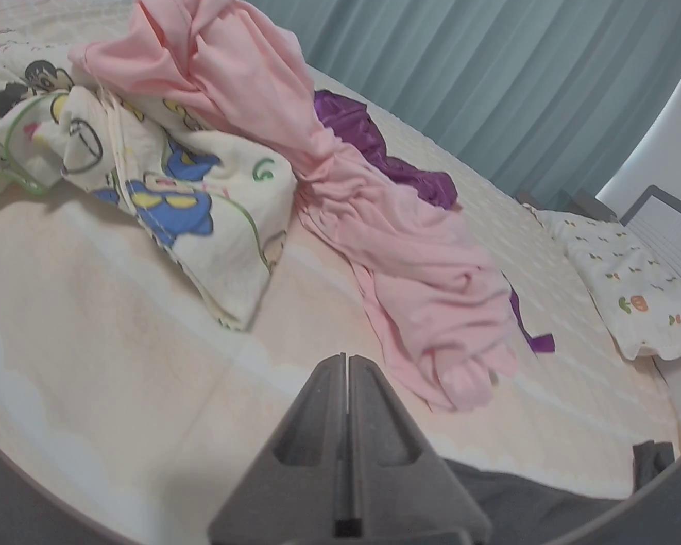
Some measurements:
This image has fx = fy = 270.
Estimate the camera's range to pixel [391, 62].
0.992 meters
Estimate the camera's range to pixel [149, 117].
0.106 meters
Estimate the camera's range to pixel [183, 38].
0.092 meters
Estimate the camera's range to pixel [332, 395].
0.080 meters
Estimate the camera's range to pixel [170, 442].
0.080 meters
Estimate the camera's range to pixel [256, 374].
0.114 meters
